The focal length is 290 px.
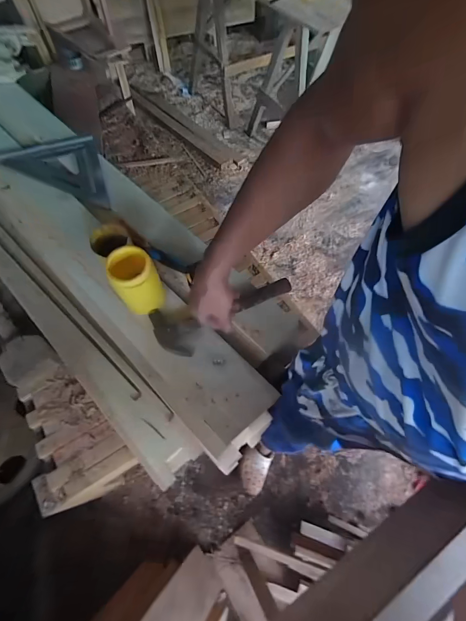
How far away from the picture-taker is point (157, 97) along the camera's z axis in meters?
2.17

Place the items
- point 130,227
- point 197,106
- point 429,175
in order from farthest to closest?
point 197,106
point 130,227
point 429,175

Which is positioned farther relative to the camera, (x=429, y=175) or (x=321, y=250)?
(x=321, y=250)

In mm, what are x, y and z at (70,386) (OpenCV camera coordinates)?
(-486, 228, 851)

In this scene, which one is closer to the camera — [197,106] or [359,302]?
[359,302]

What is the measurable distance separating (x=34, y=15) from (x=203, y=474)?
2.44 m

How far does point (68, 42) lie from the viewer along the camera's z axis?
154.8 centimetres

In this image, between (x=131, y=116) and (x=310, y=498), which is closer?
(x=310, y=498)

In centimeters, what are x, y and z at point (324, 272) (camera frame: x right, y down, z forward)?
(50.7, -21.1, 161.0)

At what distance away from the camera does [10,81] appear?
3.456 ft

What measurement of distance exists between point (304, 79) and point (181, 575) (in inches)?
88.70

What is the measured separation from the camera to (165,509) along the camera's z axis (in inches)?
42.60

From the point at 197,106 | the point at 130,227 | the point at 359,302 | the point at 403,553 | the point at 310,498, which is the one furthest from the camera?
the point at 197,106

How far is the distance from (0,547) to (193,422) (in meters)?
1.19

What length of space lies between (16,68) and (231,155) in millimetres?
1278

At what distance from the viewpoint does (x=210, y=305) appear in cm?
46.0

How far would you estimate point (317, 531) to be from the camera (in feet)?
3.27

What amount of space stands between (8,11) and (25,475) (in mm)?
1989

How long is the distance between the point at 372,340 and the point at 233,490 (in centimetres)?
108.3

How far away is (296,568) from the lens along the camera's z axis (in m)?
0.97

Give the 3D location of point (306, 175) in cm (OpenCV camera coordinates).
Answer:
(9.5, -17.4, 37.8)

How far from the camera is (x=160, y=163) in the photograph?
127.5 centimetres

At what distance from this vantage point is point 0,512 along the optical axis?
1.18 metres
